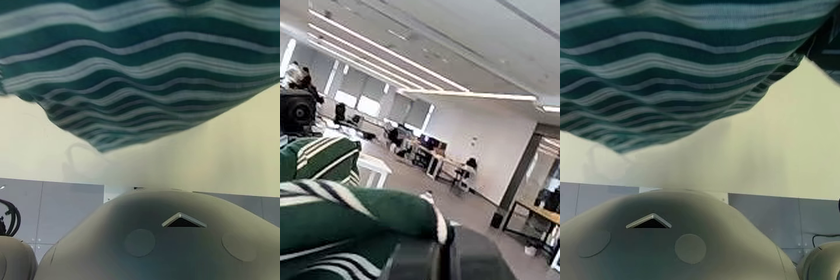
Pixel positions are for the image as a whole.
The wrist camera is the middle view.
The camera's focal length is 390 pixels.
The photo places the striped T-shirt at (281, 230) at a depth of 0.114 meters.
The photo places the spot at pixel (508, 271) at a depth of 0.074 meters.
The photo places the spot at pixel (428, 272) at a depth of 0.073 meters.
The photo places the spot at pixel (299, 191) at a depth of 0.117 meters.
The photo places the spot at pixel (437, 226) at a depth of 0.091 meters.
The photo places the spot at pixel (478, 279) at a depth of 0.070 meters.
The Euclidean distance from the striped T-shirt at (281, 230) to the spot at pixel (478, 279) measures 0.066 meters.
